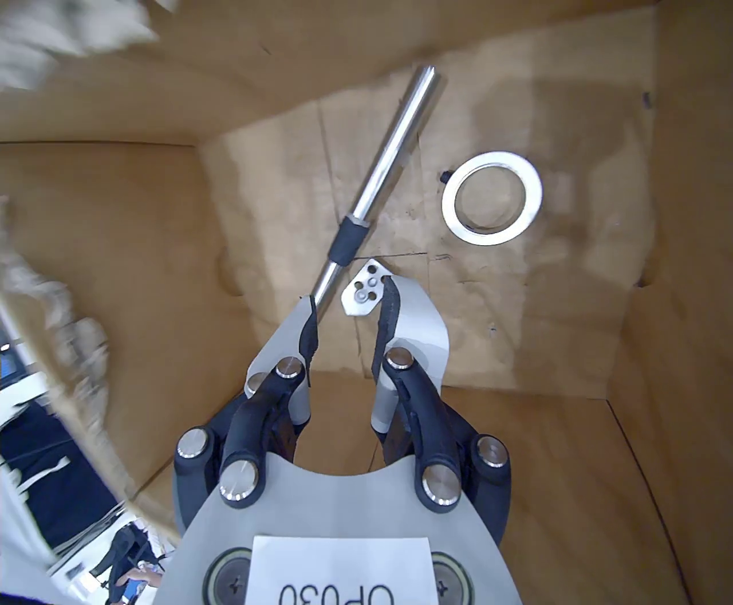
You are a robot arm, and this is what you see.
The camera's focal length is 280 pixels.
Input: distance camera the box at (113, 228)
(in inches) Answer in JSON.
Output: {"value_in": 6.5}
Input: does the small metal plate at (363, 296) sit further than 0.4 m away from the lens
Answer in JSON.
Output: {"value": false}
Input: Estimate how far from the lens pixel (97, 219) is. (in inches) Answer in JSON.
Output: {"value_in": 6.2}
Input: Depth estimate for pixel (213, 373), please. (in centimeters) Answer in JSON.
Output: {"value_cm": 23.0}
